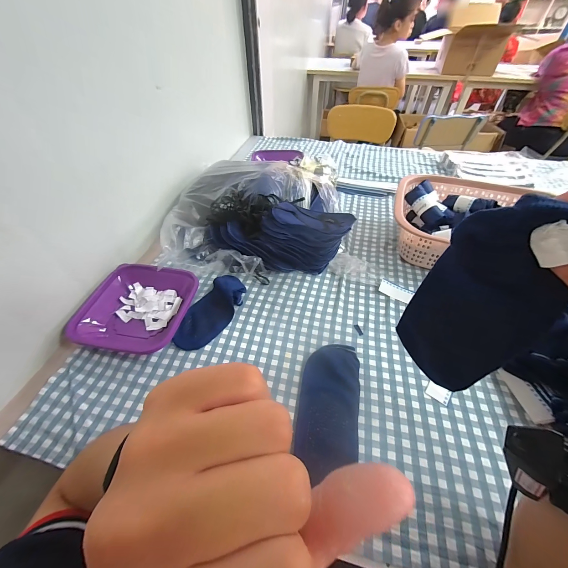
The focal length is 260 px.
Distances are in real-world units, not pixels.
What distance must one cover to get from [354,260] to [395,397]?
0.288m

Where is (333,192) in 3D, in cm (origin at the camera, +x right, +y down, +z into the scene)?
(12.4, -22.9, 63.9)

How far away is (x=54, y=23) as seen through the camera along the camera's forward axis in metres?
0.406

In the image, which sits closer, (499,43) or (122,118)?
(122,118)

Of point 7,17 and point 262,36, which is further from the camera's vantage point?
point 262,36

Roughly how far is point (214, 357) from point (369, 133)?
148.4cm

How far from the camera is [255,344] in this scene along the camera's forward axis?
0.461 meters

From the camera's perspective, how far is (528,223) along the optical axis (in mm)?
147

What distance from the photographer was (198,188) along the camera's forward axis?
62.9cm

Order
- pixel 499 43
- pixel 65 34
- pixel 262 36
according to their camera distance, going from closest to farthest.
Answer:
pixel 65 34 → pixel 262 36 → pixel 499 43

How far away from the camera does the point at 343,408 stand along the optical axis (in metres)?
0.383

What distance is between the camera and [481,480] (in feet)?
1.080

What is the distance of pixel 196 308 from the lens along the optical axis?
1.681 feet

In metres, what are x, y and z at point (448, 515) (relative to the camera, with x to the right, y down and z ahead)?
(0.197, 0.278, 0.307)

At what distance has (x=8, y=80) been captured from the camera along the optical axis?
0.365 m

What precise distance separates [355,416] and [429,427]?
10.6 centimetres

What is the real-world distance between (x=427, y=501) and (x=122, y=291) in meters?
0.603

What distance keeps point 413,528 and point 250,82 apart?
4.316 feet

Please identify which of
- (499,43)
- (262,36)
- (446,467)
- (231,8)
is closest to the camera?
(446,467)

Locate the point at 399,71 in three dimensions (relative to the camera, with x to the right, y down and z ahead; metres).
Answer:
(0.785, -1.446, 1.746)

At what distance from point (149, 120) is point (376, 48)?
75.13 inches

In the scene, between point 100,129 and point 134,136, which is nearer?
point 100,129

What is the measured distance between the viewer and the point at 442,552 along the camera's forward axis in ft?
0.940
